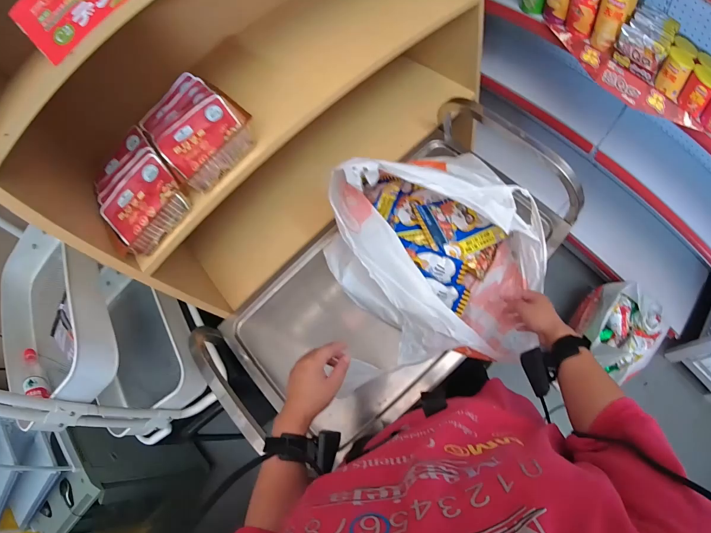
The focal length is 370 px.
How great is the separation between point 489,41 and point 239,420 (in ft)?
4.56

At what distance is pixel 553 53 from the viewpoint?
0.96m

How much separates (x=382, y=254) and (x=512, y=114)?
0.95m

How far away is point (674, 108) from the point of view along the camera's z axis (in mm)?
511

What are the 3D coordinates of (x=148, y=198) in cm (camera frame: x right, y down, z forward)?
(-32.1, -9.9, 49.0)

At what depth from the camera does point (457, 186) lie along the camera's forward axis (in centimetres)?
54.5

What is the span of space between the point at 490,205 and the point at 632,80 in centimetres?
52.1

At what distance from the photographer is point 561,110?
0.90 metres

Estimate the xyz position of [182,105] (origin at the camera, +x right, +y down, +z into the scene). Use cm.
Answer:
(-30.3, -27.1, 53.4)

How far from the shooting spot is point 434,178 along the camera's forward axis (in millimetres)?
539

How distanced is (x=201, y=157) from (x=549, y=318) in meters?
0.57

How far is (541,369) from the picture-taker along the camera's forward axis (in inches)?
17.58

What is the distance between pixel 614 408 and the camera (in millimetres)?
294

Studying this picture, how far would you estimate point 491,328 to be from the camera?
640 mm

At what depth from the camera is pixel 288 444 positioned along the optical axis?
1.345 ft

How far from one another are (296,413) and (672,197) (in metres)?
1.23

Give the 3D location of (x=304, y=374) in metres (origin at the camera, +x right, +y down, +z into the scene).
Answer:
(-0.066, 0.140, 0.454)
